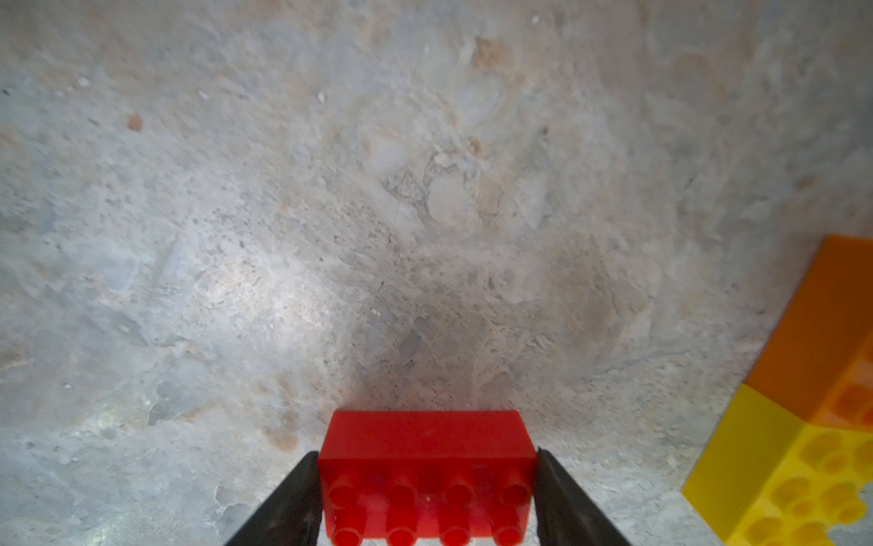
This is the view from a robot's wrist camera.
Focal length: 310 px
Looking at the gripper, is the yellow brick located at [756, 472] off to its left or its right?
right
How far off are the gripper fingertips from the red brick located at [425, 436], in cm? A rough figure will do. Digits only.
1
